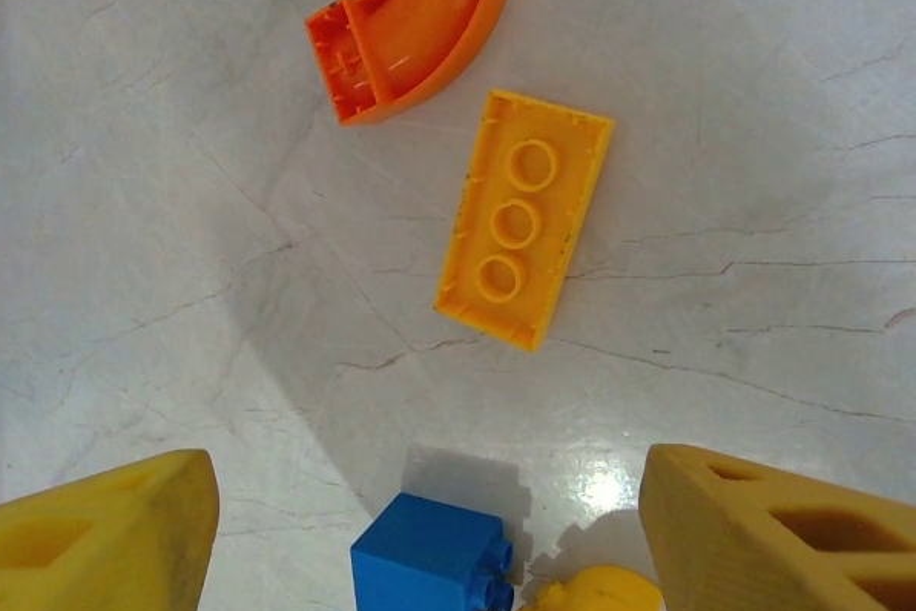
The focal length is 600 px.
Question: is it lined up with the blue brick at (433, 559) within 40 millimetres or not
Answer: no

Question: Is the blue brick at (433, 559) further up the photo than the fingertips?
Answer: No.

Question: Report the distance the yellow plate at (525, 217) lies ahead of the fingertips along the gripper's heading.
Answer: Approximately 8.0 centimetres.

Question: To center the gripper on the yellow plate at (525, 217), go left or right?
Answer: Right, I think.

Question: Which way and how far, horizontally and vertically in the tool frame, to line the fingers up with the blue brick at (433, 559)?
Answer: Go 0.3 centimetres to the right and 8.7 centimetres down.

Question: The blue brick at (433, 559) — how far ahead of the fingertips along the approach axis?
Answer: Roughly 5.2 centimetres ahead of the tips.

